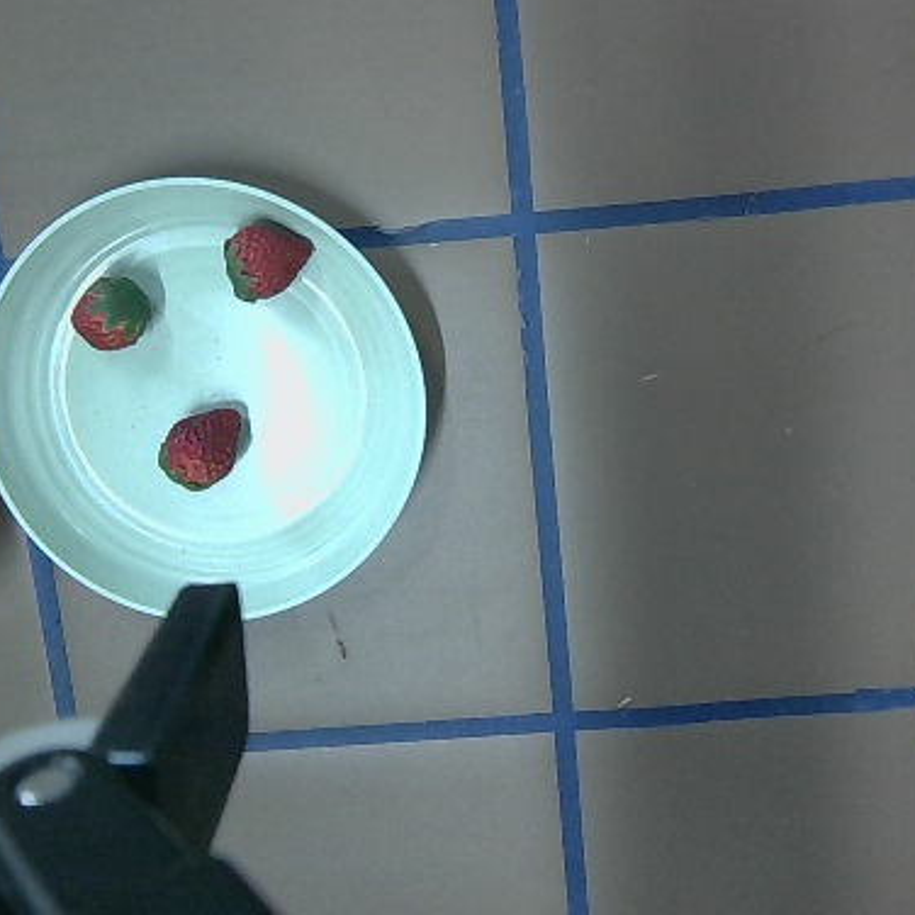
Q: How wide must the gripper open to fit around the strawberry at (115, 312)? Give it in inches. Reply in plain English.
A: Measured across, the strawberry at (115, 312) comes to 1.2 inches.
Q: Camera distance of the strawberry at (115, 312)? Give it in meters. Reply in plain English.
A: The depth of the strawberry at (115, 312) is 0.478 meters.
